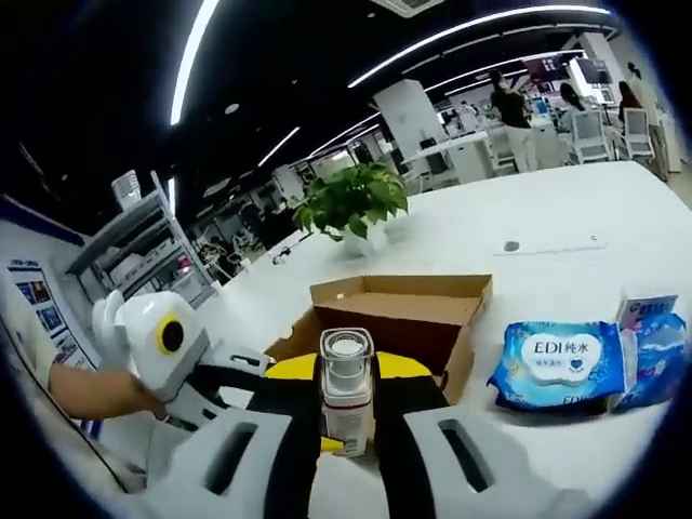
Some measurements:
**Could you estimate how far the point at (293, 310) is from the camera? No need to be exact.**
0.66 m

**How much further from the camera does the potted plant seen at (351, 200) appear to be than the bottle seen at (346, 377)? No need to be exact.**
0.54 m

**distance from camera to the point at (455, 226)? No need to be exact.**
0.63 m

**The potted plant seen at (351, 200) is how far from the bottle seen at (346, 377)? No need to be exact.**
0.58 m

**Give me the depth of the point at (295, 267). No need to be exact.**
1.01 m

